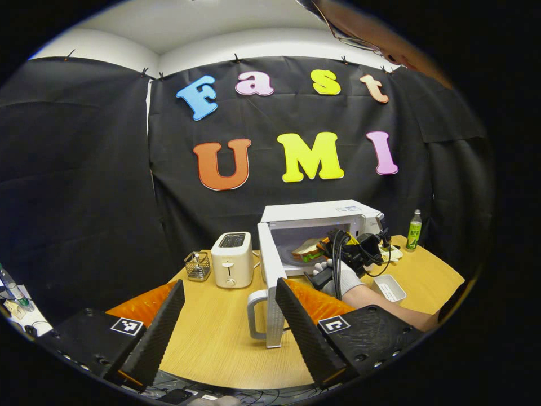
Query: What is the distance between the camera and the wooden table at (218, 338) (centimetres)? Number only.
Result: 29.2
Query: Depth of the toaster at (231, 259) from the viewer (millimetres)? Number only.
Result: 490
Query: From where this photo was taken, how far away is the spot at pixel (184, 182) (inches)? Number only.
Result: 32.7
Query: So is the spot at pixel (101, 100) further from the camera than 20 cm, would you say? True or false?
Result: True
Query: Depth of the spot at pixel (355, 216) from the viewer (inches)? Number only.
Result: 20.0
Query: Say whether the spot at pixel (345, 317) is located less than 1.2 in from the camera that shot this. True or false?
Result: False
